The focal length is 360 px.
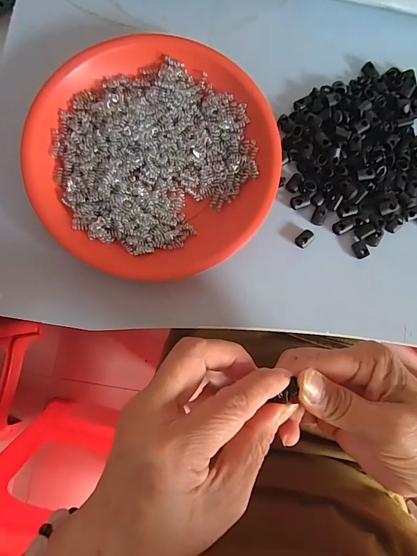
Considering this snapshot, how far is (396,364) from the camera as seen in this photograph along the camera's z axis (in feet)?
0.696

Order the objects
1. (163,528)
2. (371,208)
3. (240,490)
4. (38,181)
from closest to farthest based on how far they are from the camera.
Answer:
(163,528) < (240,490) < (38,181) < (371,208)

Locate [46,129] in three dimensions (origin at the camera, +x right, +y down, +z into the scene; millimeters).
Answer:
(-127, -116, 281)

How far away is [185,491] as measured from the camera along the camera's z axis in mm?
157

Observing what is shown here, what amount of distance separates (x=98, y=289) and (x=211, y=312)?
0.317 feet

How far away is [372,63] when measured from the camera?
0.322 meters

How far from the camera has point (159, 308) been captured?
0.306m

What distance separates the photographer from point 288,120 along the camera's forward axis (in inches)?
12.20

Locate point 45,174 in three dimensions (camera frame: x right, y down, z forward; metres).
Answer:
(-0.126, -0.080, 0.278)

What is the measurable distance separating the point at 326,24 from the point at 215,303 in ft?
0.891

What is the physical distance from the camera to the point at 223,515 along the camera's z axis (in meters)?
0.175

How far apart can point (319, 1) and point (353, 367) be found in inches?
12.76

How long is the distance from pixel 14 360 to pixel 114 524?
2.513 ft

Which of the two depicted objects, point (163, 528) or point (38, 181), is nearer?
point (163, 528)

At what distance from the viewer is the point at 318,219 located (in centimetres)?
30.5

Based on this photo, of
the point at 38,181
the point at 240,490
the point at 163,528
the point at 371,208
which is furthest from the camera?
the point at 371,208

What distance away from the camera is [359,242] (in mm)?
302

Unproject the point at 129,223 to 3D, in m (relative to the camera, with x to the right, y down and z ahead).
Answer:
(-0.062, -0.043, 0.281)

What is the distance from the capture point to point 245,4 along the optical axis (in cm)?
32.7

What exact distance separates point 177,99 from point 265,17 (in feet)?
0.398

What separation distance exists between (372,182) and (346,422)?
20.0 centimetres

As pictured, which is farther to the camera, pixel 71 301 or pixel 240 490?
pixel 71 301

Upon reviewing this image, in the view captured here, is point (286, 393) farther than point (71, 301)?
No
